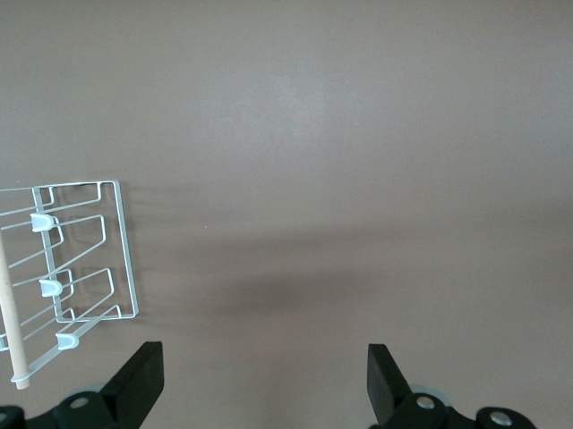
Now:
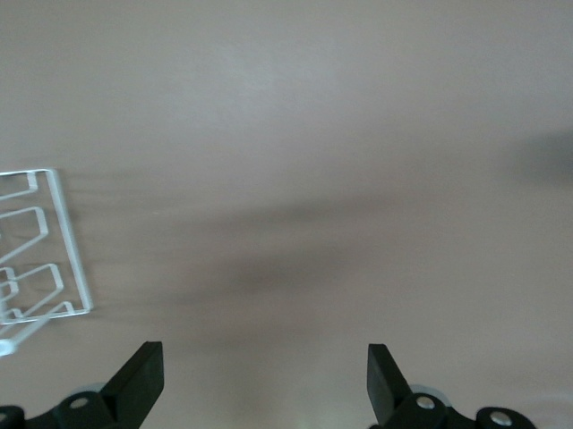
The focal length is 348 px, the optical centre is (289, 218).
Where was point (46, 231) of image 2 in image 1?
[104, 238]
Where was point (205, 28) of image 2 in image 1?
[264, 60]
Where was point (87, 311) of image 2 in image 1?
[134, 316]
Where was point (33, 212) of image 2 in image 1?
[97, 220]
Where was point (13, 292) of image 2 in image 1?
[70, 294]
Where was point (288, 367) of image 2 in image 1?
[321, 385]
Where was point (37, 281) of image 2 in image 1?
[91, 284]
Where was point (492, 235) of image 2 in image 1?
[532, 266]
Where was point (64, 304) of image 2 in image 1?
[115, 307]
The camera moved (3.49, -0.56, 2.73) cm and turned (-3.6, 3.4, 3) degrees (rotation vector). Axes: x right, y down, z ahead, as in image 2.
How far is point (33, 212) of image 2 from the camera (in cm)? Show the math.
Match in image 1: (97, 220)
Lens distortion: small
With the camera's turn undone = (97, 220) rotated by (3.6, -3.4, -3) degrees = (69, 209)
Parallax in x = 69 − 33 = 36 px
Pixels from centre = 69 − 289 = -220 px
Depth = (focal length × move right − pixels from centre × move ahead) / parallax = (348 × 3.49 − (-220) × 2.73) / 36 = (1214.52 − (-600.6)) / 36 = 1815.12 / 36 = 50.4 cm
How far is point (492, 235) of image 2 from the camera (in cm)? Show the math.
Match in image 1: (532, 266)
Lens distortion: small
With the camera's turn undone = (532, 266) rotated by (3.6, -3.4, -3) degrees = (503, 231)
Parallax in x = 503 − 492 = 11 px
Pixels from centre = 503 − 289 = 214 px
Depth = (focal length × move right − pixels from centre × move ahead) / parallax = (348 × 3.49 − 214 × 2.73) / 11 = (1214.52 − 584.22) / 11 = 630.3 / 11 = 57.3 cm
